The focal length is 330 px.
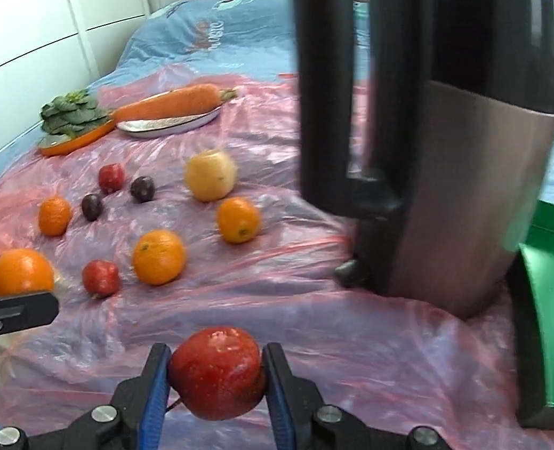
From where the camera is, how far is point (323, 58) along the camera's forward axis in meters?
0.11

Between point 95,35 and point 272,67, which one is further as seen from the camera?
point 95,35

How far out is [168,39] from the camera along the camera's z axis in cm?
107.4

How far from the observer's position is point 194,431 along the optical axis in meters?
0.15

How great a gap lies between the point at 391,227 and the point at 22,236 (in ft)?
1.21

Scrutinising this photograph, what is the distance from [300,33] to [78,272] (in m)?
0.26

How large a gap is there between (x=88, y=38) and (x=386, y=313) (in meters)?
1.63

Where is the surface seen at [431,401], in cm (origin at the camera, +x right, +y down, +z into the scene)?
(9.4, 9.5, 15.4)

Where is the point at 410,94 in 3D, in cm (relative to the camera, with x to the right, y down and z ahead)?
(6.7, -6.4, 14.3)

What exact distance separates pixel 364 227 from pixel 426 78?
0.362ft

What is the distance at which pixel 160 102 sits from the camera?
0.48m

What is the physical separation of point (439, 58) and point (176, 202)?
268 millimetres

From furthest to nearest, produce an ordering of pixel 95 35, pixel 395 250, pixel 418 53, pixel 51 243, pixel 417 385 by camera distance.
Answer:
pixel 95 35
pixel 51 243
pixel 395 250
pixel 417 385
pixel 418 53

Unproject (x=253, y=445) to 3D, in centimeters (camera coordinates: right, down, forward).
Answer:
(-0.8, 11.6, 14.6)

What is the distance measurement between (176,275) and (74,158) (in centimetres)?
30.2

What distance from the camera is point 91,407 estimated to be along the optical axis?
0.508 ft

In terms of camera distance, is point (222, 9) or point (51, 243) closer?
point (51, 243)

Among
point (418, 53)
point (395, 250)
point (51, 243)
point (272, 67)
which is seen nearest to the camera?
point (418, 53)

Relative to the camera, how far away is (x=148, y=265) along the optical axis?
23.4cm

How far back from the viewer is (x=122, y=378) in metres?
0.17

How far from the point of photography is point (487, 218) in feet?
0.52

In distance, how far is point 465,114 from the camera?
132 mm

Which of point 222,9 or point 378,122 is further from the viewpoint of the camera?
point 222,9
